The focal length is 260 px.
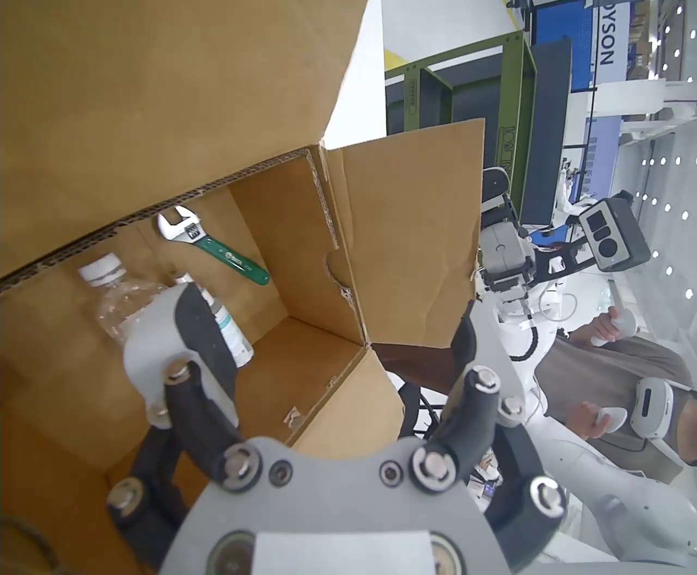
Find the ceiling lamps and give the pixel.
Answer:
(662, 162)

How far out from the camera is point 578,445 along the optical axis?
42.2 centimetres

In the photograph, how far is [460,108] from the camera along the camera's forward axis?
1.037m

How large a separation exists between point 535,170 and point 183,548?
1.472 meters

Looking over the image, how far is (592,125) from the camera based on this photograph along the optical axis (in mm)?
3399

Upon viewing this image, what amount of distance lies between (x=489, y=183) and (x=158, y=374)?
11.55 inches

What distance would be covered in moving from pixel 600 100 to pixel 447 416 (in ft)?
17.648

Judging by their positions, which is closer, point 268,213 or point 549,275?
point 268,213

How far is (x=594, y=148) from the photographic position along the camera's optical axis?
138.65 inches

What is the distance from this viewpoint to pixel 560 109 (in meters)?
0.944

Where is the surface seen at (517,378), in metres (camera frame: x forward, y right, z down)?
(0.085, 0.060, 0.030)

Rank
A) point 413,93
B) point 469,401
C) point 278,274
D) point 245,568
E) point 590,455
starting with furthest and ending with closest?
1. point 413,93
2. point 590,455
3. point 278,274
4. point 469,401
5. point 245,568

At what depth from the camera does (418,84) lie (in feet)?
2.853

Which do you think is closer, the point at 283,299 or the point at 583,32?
the point at 283,299

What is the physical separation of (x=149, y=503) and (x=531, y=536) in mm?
91

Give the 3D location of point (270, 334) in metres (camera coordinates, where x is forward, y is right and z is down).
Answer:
(0.297, -0.078, 0.051)

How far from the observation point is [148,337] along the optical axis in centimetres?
8.0

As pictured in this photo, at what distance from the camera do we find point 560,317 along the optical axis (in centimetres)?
36.3
